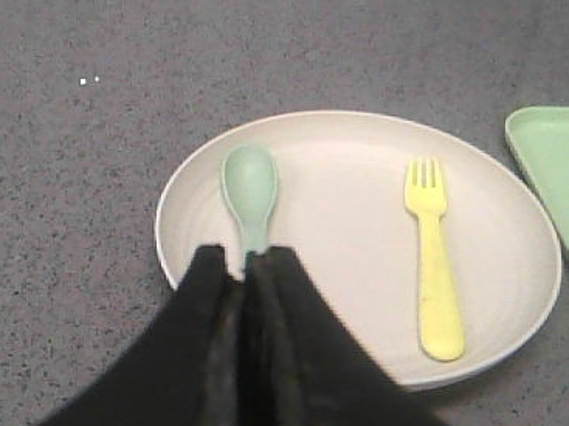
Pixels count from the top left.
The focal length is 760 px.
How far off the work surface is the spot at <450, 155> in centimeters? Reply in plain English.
Relative to the work surface, the height of the spot at <450, 155> is 2 cm.
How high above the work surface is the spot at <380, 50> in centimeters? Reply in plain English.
Measured up from the work surface, the spot at <380, 50> is at 0 cm.
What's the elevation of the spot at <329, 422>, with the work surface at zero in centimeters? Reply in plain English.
Relative to the work surface, the height of the spot at <329, 422> is 25 cm.
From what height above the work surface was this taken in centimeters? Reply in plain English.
The lens's height over the work surface is 31 cm.
